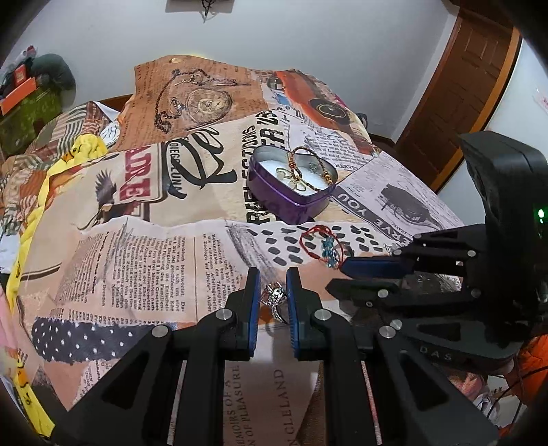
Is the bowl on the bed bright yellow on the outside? No, the outside of the bowl is purple.
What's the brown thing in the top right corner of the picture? It's a brown wooden door.
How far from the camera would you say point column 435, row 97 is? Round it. Approximately 131 centimeters
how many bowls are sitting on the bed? There is one bowl on the bed.
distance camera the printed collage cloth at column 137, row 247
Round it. Approximately 15 centimeters
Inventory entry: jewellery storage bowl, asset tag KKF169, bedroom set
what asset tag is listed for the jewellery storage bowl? The listed asset tag is KKF169.
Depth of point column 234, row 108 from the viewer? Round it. Approximately 48 centimeters
